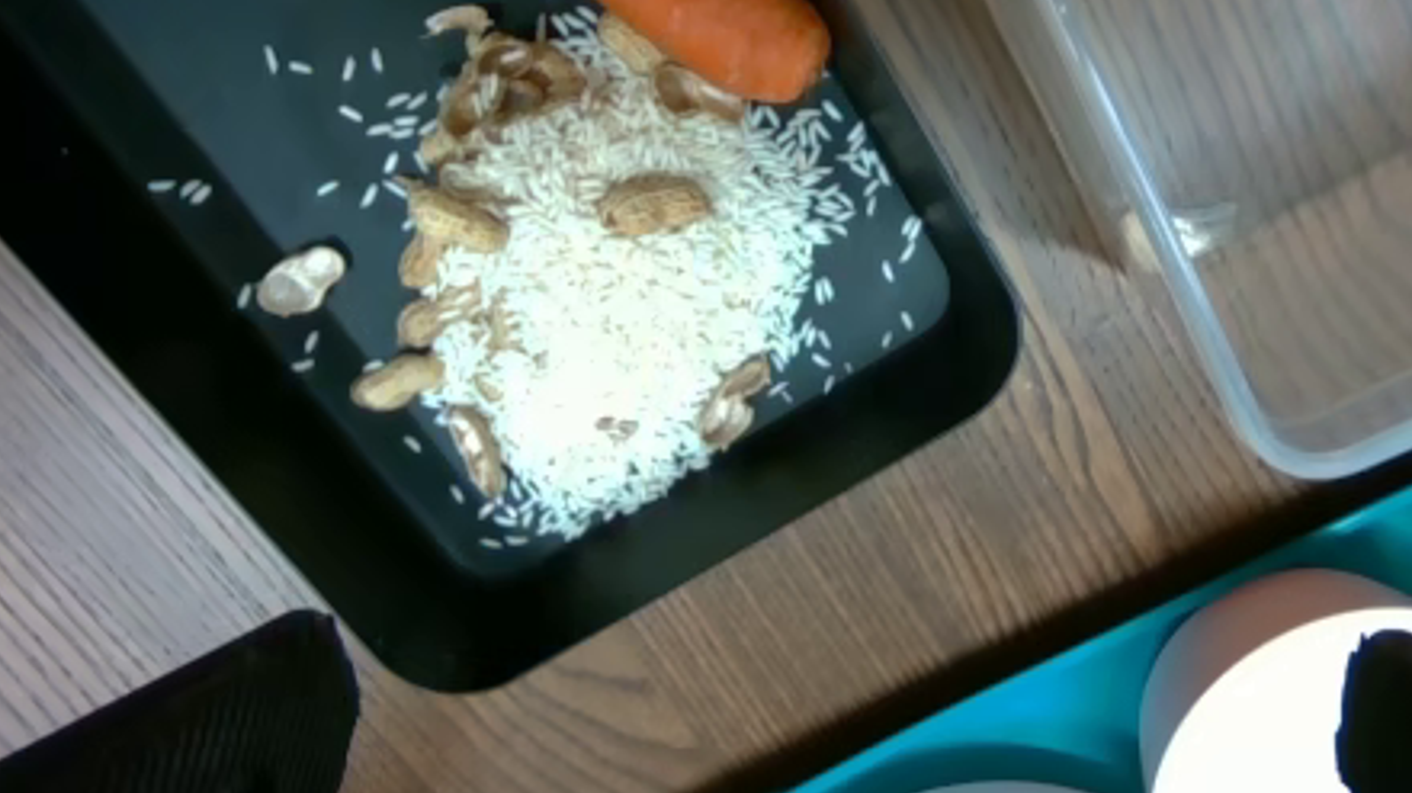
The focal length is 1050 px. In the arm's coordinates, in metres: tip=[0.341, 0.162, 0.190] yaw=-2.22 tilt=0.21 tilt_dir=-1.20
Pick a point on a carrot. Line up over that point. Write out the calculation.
Carrot: at (730, 20)
Spot straight below the gripper: (768, 232)
Error right in the picture: about -0.010 m
Error up in the picture: about 0.054 m
Picture right, in the arm's axes = (cos(yaw), sin(yaw)) = (cos(-2.22), sin(-2.22)) = (-0.605, -0.797)
Picture up, in the arm's axes = (-sin(yaw), cos(yaw)) = (0.797, -0.605)
Move = error right * picture right + error up * picture up = -0.010 * (-0.605, -0.797) + 0.054 * (0.797, -0.605) = (0.049, -0.025) m
Goal = tip + move = (0.341, 0.162) + (0.049, -0.025) = (0.390, 0.137) m
Length of the move = sqrt(0.049^2 + (-0.025)^2) = 0.055 m
Lined up to begin with (within 0.02 m)? 0.055 >= 0.02, so no
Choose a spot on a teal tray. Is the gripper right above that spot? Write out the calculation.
Teal tray: at (1050, 730)
Spot straight below the gripper: (768, 232)
Error right in the picture: about 0.089 m
Error up in the picture: about -0.165 m
Picture right, in the arm's axes = (cos(yaw), sin(yaw)) = (cos(-2.22), sin(-2.22)) = (-0.605, -0.797)
Picture up, in the arm's axes = (-sin(yaw), cos(yaw)) = (0.797, -0.605)
Move = error right * picture right + error up * picture up = 0.089 * (-0.605, -0.797) + (-0.165) * (0.797, -0.605) = (-0.185, 0.029) m
Goal = tip + move = (0.341, 0.162) + (-0.185, 0.029) = (0.156, 0.191) m
Length of the move = sqrt((-0.185)^2 + 0.029^2) = 0.187 m
Lined up (within 0.02 m)? 0.187 >= 0.02, so no
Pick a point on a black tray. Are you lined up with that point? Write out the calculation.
Black tray: at (59, 4)
Spot straight below the gripper: (768, 232)
Error right in the picture: about -0.172 m
Error up in the picture: about 0.056 m
Picture right, in the arm's axes = (cos(yaw), sin(yaw)) = (cos(-2.22), sin(-2.22)) = (-0.605, -0.797)
Picture up, in the arm's axes = (-sin(yaw), cos(yaw)) = (0.797, -0.605)
Move = error right * picture right + error up * picture up = -0.172 * (-0.605, -0.797) + 0.056 * (0.797, -0.605) = (0.149, 0.103) m
Goal = tip + move = (0.341, 0.162) + (0.149, 0.103) = (0.490, 0.265) m
Length of the move = sqrt(0.149^2 + 0.103^2) = 0.181 m
Lined up (within 0.02 m)? 0.181 >= 0.02, so no
